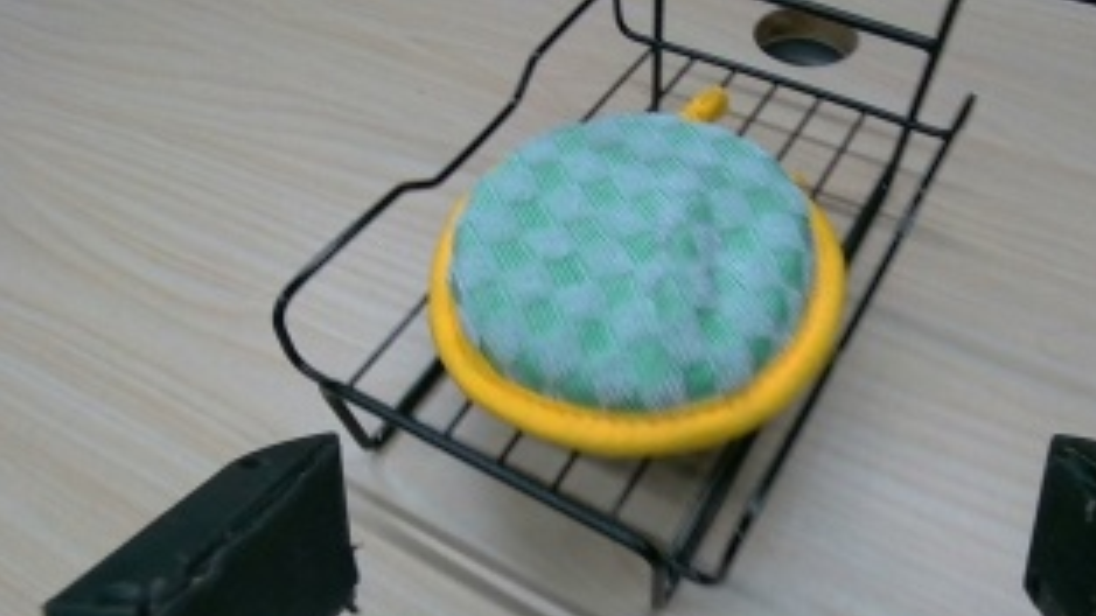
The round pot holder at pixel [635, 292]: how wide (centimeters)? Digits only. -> 11.8
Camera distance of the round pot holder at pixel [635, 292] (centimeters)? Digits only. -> 19.6
